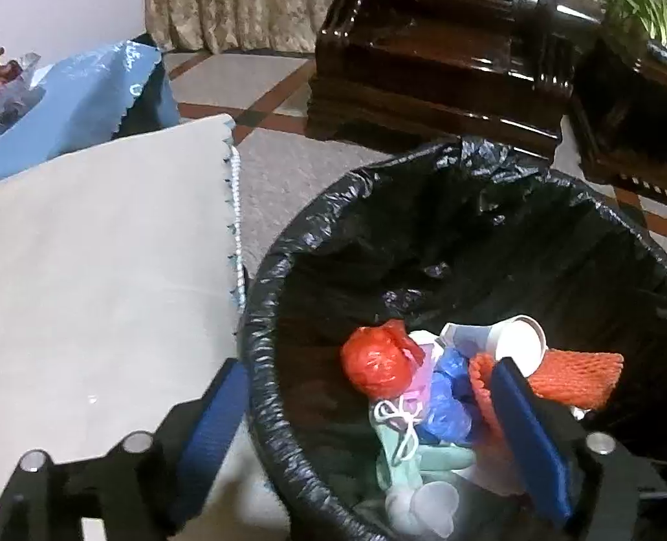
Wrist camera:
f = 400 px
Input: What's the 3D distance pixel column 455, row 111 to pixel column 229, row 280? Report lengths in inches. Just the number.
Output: 37.8
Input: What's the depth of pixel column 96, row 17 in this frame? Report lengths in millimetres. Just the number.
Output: 1605
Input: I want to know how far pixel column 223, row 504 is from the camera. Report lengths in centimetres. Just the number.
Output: 18.5
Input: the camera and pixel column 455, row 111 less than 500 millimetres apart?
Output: no
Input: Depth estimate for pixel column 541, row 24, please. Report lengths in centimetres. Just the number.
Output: 86.3
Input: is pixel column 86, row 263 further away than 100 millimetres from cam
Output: yes
